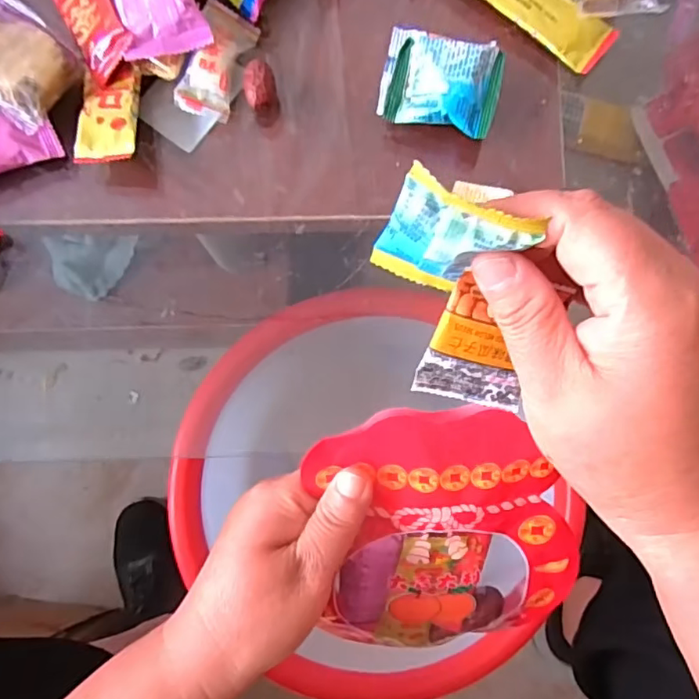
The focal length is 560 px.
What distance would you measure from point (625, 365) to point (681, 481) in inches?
1.95

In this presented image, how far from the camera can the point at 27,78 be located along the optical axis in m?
0.305

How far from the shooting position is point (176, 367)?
777 millimetres

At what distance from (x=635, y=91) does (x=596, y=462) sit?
2.844 feet

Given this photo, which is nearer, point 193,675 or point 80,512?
point 193,675

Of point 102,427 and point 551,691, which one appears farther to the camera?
point 102,427

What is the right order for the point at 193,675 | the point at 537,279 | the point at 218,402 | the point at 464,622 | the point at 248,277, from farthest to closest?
1. the point at 248,277
2. the point at 218,402
3. the point at 464,622
4. the point at 193,675
5. the point at 537,279

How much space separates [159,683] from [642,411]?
8.78 inches

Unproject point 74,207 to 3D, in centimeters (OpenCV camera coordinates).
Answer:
(-14.9, -7.4, 32.6)

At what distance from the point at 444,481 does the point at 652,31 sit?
34.08 inches

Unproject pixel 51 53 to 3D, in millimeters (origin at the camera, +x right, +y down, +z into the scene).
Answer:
(-149, -146, 313)

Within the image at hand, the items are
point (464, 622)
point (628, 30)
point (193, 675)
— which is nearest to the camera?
point (193, 675)

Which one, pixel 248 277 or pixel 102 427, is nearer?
pixel 248 277

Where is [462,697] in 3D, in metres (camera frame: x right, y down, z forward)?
(0.154, 0.472, 0.686)

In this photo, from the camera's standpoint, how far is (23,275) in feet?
2.204

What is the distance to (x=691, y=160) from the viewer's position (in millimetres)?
713

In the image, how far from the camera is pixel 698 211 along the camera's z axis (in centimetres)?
71.3

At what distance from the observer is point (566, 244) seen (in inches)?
7.05

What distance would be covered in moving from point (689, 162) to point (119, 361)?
0.788 m

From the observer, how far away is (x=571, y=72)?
33.0cm

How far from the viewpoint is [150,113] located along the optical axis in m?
0.343

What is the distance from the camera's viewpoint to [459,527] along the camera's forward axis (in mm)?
264

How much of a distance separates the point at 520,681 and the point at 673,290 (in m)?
0.706
